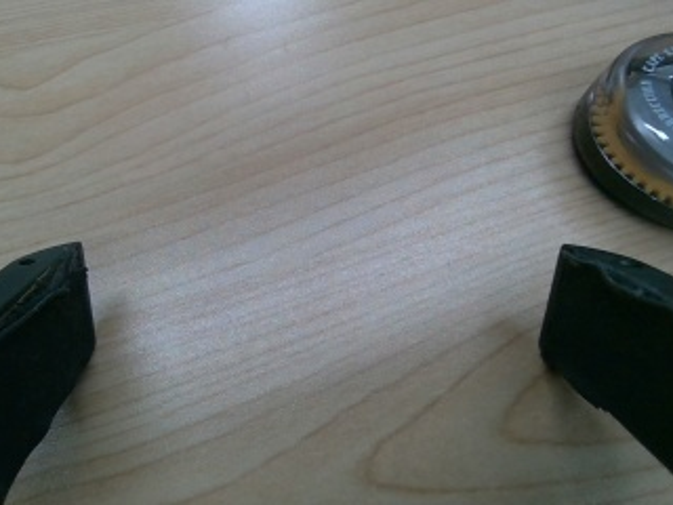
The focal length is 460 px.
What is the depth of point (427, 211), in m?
0.108
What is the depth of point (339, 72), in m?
0.126
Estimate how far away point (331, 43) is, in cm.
13.1
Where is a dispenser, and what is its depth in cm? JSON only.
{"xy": [655, 135], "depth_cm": 10.0}
